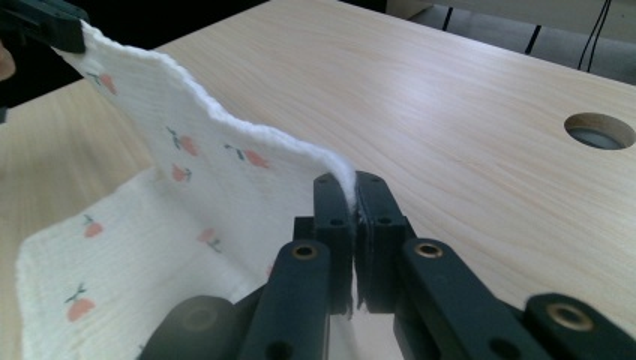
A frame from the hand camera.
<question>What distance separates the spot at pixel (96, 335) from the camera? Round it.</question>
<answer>21 centimeters</answer>
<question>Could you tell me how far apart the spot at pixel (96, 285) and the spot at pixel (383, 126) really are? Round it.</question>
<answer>27 centimeters</answer>
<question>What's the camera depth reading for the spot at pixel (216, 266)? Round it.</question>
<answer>23 centimeters</answer>
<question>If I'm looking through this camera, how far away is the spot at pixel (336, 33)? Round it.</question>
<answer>47 centimeters</answer>
